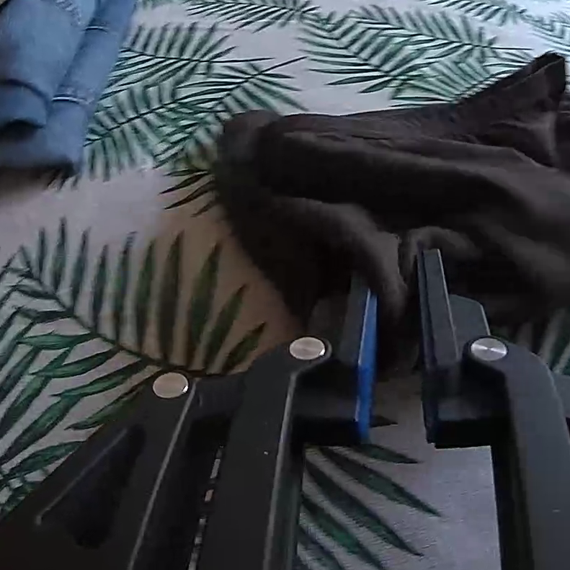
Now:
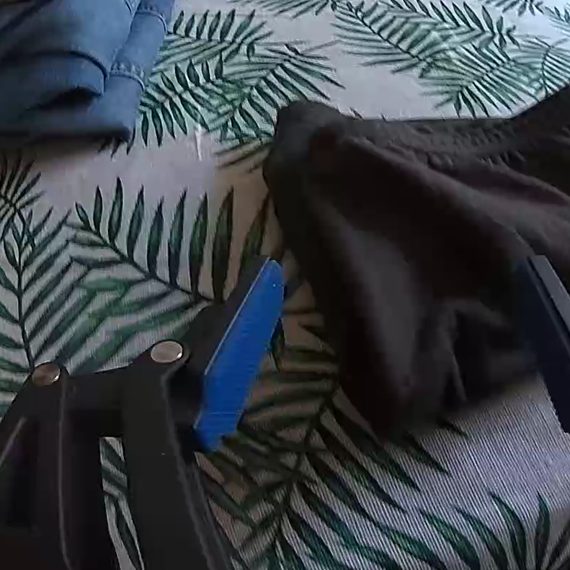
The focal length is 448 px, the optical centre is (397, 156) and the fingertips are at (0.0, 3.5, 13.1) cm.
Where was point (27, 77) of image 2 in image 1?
out of view
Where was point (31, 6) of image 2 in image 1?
out of view
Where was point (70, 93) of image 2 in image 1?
[10, 125]
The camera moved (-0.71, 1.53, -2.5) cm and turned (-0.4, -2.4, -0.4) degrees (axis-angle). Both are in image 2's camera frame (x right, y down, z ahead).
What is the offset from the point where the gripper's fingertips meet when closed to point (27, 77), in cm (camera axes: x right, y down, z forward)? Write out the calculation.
Same point in image 1: out of view, so can't triangulate
Depth ≈ 16.6 cm
Right of the camera ≈ -18.8 cm
Down from the camera ≈ -4.0 cm
Offset = (right, down, depth) − fingertips = (-18.8, -4.0, 16.6) − (0.0, 3.5, 13.1) = (-18.8, -7.5, 3.5) cm
Between the fingers? no
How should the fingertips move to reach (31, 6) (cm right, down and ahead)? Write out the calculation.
Same point in image 1: out of view, so can't triangulate
Depth ≈ 16.3 cm
Right of the camera ≈ -19.0 cm
Down from the camera ≈ -7.7 cm
Offset = (right, down, depth) − fingertips = (-19.0, -7.7, 16.3) − (0.0, 3.5, 13.1) = (-19.0, -11.2, 3.2) cm
Between the fingers? no
